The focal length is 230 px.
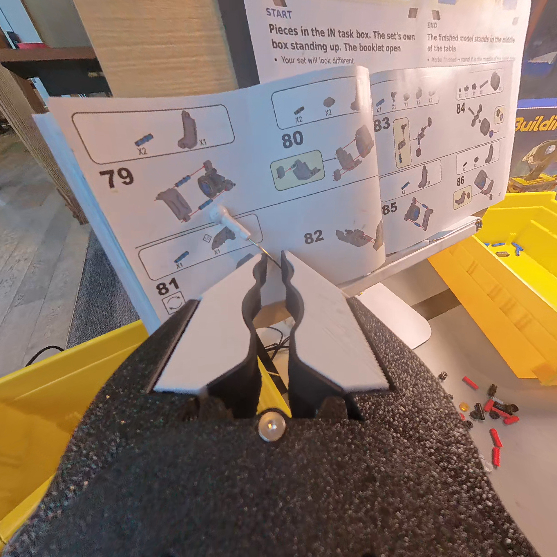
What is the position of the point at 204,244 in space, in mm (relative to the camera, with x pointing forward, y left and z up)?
(127, 40, 19)

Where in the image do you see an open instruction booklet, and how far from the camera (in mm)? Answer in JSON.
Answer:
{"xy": [211, 168], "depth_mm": 122}

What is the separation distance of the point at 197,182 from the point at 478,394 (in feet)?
1.19

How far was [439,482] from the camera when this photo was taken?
0.145ft

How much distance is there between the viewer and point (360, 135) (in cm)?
14.6

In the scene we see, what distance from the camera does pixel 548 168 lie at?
0.39 m

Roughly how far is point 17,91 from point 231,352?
7.611 ft

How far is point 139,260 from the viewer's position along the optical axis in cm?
11.7

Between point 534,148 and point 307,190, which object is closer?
point 307,190

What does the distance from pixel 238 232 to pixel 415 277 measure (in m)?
0.39

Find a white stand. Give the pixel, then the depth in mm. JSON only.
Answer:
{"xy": [422, 250], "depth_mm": 199}

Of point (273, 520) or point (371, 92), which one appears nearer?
point (273, 520)

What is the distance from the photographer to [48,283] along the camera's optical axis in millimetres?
1440

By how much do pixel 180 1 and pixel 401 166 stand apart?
16.4cm

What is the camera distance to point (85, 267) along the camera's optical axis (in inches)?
60.51

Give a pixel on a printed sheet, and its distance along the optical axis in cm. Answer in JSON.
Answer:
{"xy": [392, 39], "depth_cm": 16.2}

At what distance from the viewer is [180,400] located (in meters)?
0.06

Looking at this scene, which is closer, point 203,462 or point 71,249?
point 203,462

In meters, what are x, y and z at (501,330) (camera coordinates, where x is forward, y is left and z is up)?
(0.296, -0.283, -0.066)

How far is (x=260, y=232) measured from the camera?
5.44 inches
